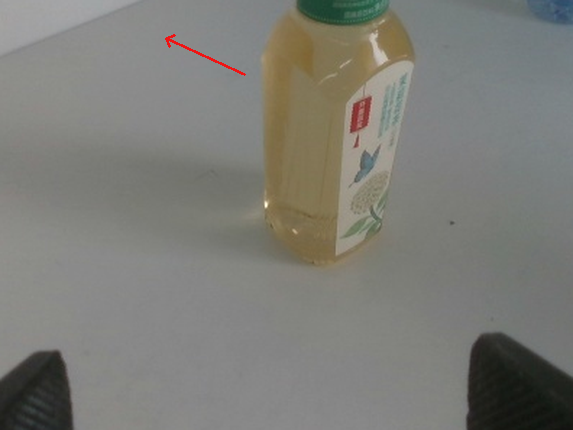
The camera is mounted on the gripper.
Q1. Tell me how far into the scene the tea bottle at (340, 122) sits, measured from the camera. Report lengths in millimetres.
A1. 303 millimeters

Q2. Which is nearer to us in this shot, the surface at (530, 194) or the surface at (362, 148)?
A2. The surface at (362, 148)

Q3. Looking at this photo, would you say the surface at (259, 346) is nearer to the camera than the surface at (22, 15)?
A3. Yes

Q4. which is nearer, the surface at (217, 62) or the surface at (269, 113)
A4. The surface at (269, 113)

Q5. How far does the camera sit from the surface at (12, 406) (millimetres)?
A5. 91 millimeters

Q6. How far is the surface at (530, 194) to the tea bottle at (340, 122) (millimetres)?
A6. 183 millimeters

